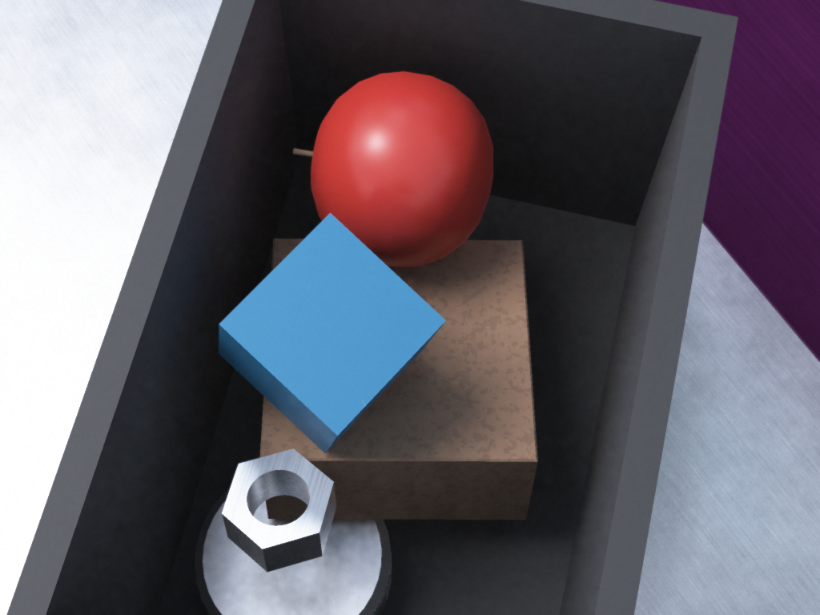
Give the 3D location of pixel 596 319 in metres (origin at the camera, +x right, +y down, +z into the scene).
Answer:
(0.091, 0.006, 0.672)

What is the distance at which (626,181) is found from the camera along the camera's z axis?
25.72 inches

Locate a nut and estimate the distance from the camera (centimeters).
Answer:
[271,484], 54.2 centimeters

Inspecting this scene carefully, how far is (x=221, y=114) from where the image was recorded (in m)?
0.531

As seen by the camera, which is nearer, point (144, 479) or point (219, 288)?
point (144, 479)

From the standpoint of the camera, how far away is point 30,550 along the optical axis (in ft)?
1.501

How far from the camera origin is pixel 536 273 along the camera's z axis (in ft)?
2.235

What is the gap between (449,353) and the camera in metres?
0.577

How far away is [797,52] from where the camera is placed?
0.929 meters

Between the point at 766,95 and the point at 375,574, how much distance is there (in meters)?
0.555

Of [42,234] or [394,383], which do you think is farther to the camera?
[42,234]

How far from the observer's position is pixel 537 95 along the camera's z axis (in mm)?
604

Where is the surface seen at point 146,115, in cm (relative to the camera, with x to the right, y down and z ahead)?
(-13.8, -10.0, 71.9)

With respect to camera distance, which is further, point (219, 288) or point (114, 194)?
point (114, 194)

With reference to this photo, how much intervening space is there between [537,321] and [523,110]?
0.110 metres

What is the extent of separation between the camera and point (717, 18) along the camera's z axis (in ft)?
1.776

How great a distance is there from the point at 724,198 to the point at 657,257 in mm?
639

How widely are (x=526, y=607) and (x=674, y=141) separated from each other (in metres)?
0.218
